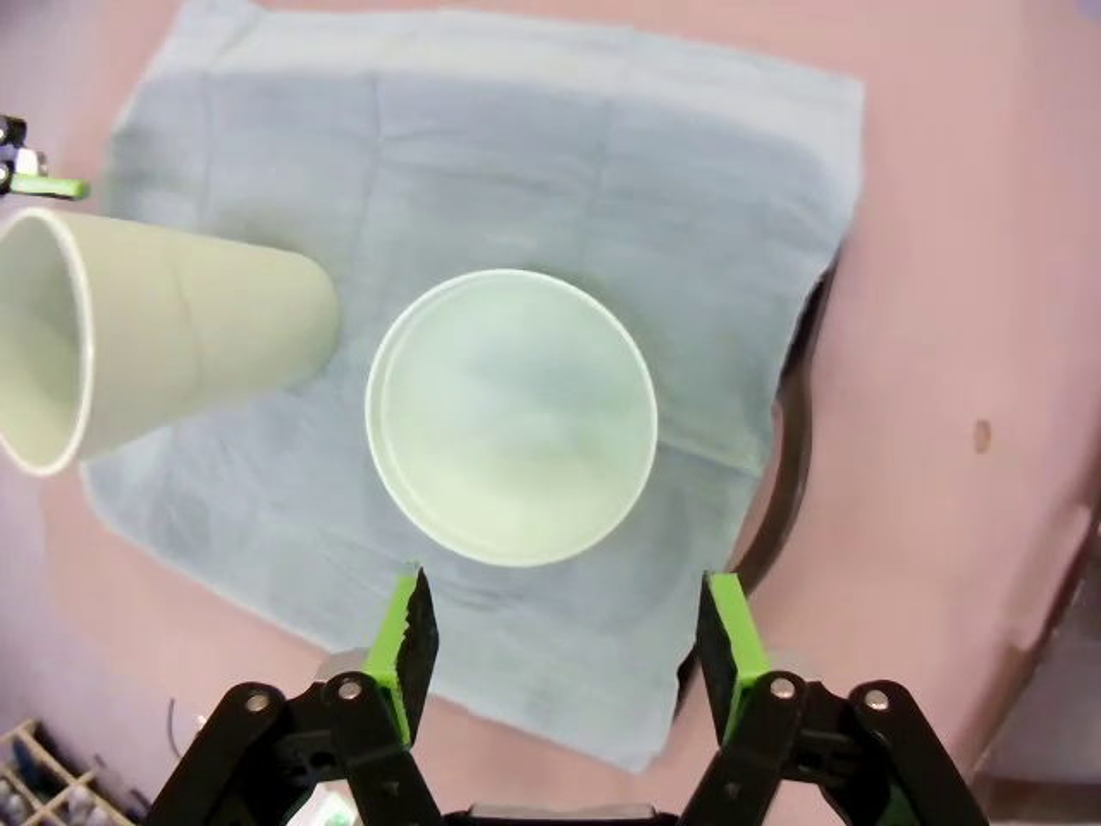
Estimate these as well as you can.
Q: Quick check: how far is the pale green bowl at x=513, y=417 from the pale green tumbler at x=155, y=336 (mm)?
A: ~151 millimeters
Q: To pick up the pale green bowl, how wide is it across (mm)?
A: ~115 millimeters
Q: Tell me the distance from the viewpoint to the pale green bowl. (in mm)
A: ~270 millimeters
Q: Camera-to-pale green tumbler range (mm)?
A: ~165 millimeters
